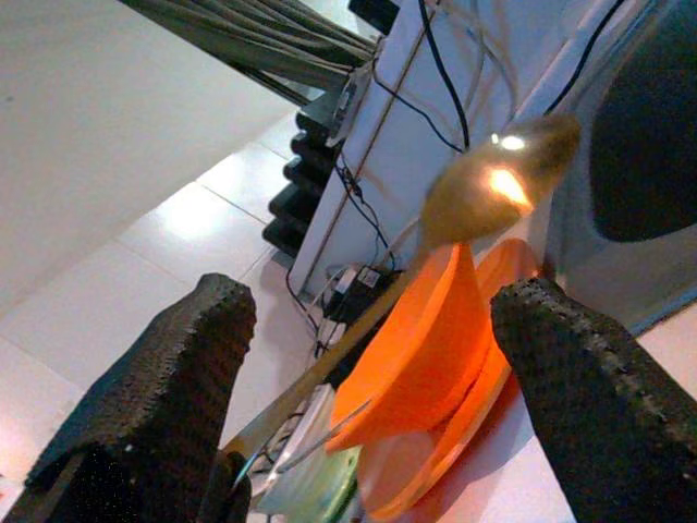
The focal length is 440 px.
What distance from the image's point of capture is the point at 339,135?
637 millimetres

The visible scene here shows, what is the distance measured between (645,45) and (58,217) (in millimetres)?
1022

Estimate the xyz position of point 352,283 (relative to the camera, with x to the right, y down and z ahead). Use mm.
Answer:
(8, 45, 763)

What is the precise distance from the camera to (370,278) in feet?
2.528

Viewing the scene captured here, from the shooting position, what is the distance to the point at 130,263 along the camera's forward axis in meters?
0.900

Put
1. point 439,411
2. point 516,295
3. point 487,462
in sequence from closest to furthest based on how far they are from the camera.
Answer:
point 516,295
point 487,462
point 439,411

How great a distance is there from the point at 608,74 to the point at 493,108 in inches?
6.65

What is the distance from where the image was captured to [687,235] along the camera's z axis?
17.1 cm

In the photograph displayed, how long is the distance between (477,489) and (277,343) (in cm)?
69.6

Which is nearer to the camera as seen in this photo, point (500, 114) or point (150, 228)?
point (500, 114)

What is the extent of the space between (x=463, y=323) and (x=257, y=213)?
34.74 inches

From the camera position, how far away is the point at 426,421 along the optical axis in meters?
0.263

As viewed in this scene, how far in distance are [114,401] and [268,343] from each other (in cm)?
83.1

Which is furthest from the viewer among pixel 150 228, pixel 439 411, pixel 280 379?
pixel 150 228

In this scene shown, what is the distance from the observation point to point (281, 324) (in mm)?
904

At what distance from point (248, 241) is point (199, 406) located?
96.3 cm

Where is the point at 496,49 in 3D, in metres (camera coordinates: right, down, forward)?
(0.180, -0.251, 0.529)

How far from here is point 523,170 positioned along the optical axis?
0.152 m

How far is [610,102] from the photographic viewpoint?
1.310 ft

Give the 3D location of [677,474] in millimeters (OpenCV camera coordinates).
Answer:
(42, 28, 57)

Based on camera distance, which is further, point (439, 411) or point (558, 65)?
point (558, 65)

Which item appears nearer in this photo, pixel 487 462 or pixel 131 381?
pixel 131 381

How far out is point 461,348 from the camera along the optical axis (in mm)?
251
